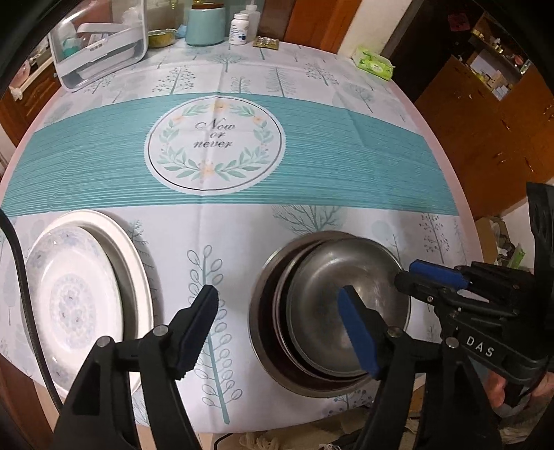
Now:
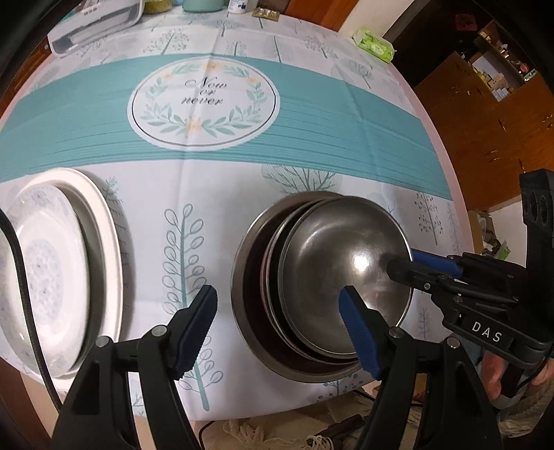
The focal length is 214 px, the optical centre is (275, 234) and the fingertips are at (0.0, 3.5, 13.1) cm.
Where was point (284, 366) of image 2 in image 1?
[296, 384]
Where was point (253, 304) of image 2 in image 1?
[267, 333]
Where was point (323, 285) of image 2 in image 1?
[329, 312]
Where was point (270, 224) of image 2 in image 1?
[282, 262]
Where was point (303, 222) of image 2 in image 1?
[311, 259]
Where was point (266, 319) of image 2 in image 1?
[278, 345]
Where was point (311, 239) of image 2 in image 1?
[318, 273]
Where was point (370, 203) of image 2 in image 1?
[371, 242]
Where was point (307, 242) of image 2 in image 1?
[315, 276]
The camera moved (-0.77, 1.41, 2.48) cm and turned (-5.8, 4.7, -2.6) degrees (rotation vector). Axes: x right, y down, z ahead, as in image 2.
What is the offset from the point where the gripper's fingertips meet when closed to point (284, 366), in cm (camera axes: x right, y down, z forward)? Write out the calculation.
In image 1: (296, 384)
Lens distortion: too large to triangulate
Estimated depth ≈ 12.5 cm
Right of the camera ≈ 0.6 cm
Down from the camera ≈ 8.9 cm
Offset = (right, down, depth) - fingertips = (0.6, 8.9, 12.5) - (0.0, 3.5, 13.1) = (0.6, 5.4, -0.6) cm
Would the fingertips close on that exact spot? no
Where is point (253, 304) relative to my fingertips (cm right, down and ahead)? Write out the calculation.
In image 1: (267, 333)
Lens distortion: small
Without the rotation = (267, 333) rotated by (5.8, -4.7, 2.6) degrees = (246, 308)
Parallax in x = 246 - 253 = -7 px, too small to triangulate
Estimated depth ≈ 13.0 cm
Right of the camera ≈ -1.4 cm
Down from the camera ≈ 4.4 cm
Offset = (right, down, depth) - fingertips = (-1.4, 4.4, 13.0) - (0.0, 3.5, 13.1) = (-1.4, 0.9, -0.1) cm
Would the fingertips close on that exact spot? yes
